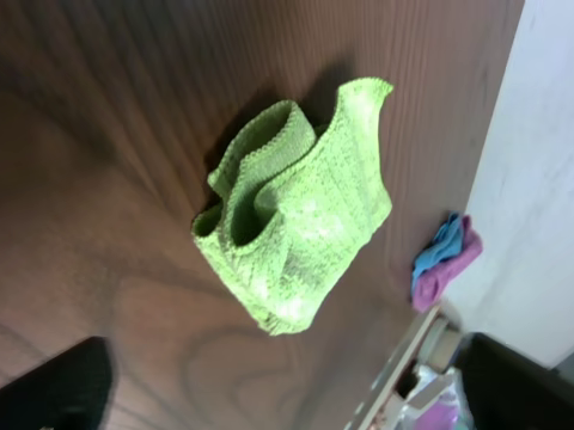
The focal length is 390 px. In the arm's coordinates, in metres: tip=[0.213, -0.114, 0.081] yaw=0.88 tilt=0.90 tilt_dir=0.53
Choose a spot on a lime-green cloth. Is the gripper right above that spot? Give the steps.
Lime-green cloth: at (301, 213)
Where the gripper would land: (79, 196)
Gap right in the image ≈ 0.082 m
Gap up in the image ≈ -0.040 m
Image right, in the arm's axes = (cos(yaw), sin(yaw)) = (cos(0.88), sin(0.88)) = (0.637, 0.771)
Image up, in the arm's axes = (-sin(yaw), cos(yaw)) = (-0.771, 0.637)
Move = gap right · image right + gap up · image up = 0.082 · (0.637, 0.771) + (-0.040) · (-0.771, 0.637) = (0.083, 0.038) m
Goal = tip + move = (0.213, -0.114) + (0.083, 0.038) = (0.296, -0.076) m
Length of the move = √(0.083² + 0.038²) = 0.091 m
Lined up (within 0.02 m)? 0.091 ≥ 0.02, so no
